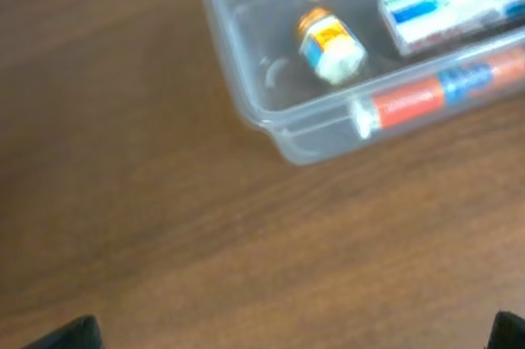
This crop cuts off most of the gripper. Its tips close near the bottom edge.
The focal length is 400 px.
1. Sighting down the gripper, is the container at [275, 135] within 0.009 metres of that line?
nope
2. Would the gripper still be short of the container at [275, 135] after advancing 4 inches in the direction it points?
yep
